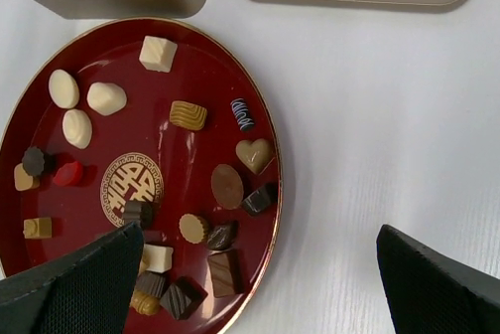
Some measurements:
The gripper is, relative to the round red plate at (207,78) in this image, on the right.
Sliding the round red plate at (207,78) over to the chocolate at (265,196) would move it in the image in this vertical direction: down.
